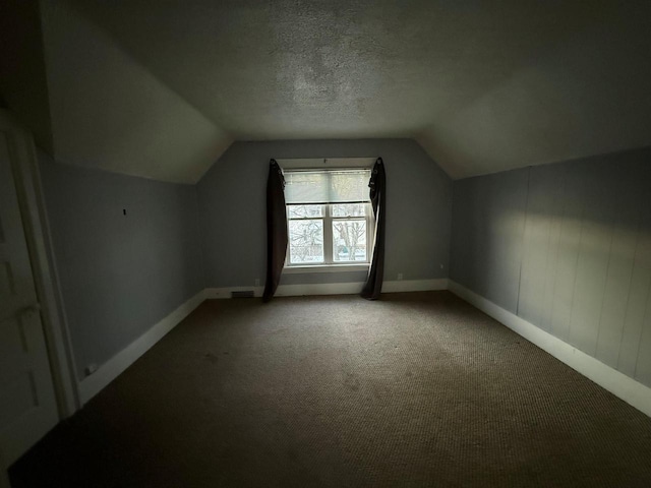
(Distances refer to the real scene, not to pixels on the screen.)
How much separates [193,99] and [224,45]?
87 cm

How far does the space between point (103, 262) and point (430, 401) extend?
8.78ft

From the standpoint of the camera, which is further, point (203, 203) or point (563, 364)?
point (203, 203)

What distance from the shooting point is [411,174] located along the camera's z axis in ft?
12.4

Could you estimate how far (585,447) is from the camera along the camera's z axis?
4.73ft

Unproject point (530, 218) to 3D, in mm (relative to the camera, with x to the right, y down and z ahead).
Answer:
(2005, -254, 2551)

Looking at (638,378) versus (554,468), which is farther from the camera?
(638,378)

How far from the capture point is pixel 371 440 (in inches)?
59.9

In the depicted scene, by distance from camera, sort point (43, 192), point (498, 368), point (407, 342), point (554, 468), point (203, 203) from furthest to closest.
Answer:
point (203, 203) > point (407, 342) > point (498, 368) > point (43, 192) > point (554, 468)

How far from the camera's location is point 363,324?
9.80ft

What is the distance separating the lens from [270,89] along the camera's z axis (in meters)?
2.02

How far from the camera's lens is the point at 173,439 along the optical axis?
1.56m

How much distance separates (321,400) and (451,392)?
3.07 feet

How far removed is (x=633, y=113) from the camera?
1.48 m

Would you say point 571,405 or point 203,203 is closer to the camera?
point 571,405

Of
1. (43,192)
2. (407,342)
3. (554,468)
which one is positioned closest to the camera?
(554,468)

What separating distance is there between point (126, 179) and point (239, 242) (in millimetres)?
1618

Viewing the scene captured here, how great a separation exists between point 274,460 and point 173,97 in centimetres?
257

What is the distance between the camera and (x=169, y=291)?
2973 mm

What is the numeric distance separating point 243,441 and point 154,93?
2.38 meters

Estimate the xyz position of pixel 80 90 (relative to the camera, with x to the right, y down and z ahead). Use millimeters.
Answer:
(-1354, -847, 1443)

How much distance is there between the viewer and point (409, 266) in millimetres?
3969

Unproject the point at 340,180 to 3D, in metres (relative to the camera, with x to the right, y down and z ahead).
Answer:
(0.21, -0.93, 3.79)
